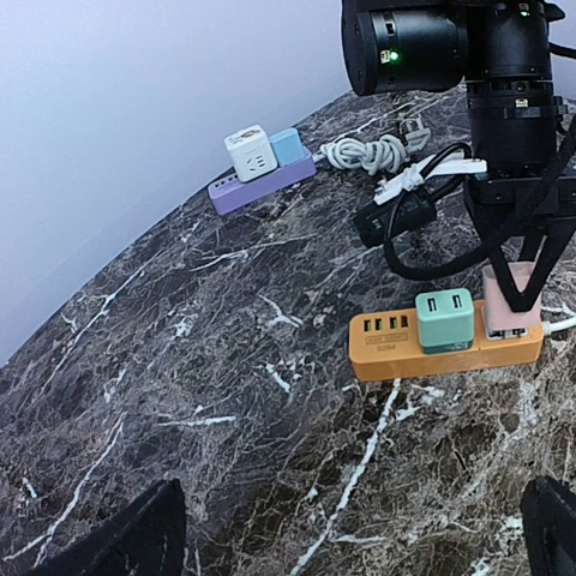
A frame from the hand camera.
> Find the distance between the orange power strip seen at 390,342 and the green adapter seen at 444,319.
62 millimeters
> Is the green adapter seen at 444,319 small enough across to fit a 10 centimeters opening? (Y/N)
Y
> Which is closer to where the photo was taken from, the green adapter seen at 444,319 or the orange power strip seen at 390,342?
the green adapter
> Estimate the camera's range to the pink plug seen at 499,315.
286 millimeters
